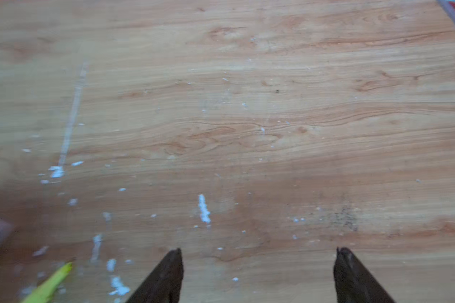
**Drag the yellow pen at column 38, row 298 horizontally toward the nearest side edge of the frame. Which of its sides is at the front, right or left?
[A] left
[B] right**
[A] left

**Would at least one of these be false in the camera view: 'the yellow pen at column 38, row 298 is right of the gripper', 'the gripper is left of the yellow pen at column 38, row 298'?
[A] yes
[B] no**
[A] yes

